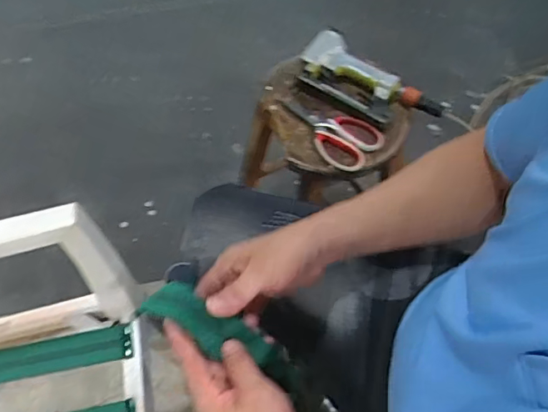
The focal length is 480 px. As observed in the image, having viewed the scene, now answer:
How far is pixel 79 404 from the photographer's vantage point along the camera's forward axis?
1.02 meters

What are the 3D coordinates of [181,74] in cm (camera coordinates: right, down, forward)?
(-29.8, -42.1, 154.5)

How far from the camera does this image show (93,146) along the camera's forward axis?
1.25 metres

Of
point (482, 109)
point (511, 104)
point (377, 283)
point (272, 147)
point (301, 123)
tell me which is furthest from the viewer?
point (482, 109)

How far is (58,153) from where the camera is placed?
1.25 m

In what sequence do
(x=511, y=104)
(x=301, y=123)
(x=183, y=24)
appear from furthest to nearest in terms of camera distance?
(x=183, y=24)
(x=301, y=123)
(x=511, y=104)

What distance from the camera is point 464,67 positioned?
4.984 feet

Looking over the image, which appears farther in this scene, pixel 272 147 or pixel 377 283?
pixel 272 147

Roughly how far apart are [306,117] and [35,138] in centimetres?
80.1

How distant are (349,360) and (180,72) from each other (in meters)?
1.24

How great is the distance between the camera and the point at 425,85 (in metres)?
1.53

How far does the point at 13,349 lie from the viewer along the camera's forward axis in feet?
2.11

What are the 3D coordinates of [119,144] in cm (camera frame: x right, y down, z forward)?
(-40.5, -16.0, 126.1)

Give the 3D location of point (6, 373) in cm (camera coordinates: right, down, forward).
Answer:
(-34.4, 21.4, 61.8)

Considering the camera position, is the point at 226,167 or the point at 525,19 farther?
the point at 525,19

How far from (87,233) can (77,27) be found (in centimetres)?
114.8

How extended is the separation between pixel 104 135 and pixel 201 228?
0.73 meters

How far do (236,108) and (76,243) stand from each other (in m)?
0.89

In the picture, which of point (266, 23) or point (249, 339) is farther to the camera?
point (266, 23)

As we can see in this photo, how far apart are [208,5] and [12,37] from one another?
594mm

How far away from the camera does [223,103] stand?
54.72 inches

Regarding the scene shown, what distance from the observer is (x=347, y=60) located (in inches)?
31.14

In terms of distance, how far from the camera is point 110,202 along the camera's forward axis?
132.8 cm
